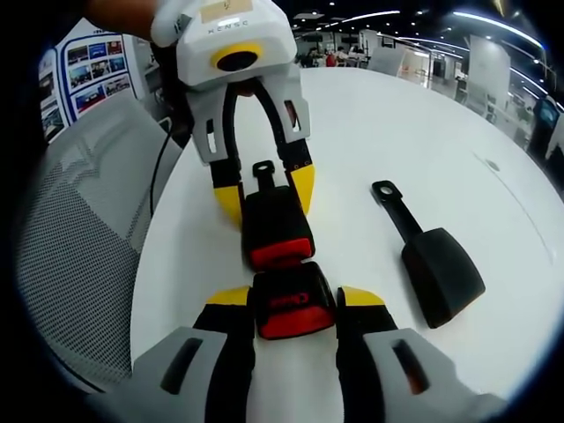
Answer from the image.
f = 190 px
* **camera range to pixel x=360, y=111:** 38.2 centimeters
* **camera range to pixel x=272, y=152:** 27.3 centimeters
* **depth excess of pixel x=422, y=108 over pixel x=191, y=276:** 27.7 centimeters
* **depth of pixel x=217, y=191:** 14.8 centimeters
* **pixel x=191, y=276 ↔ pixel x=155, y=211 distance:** 13.5 centimeters
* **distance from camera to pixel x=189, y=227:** 18.6 centimeters
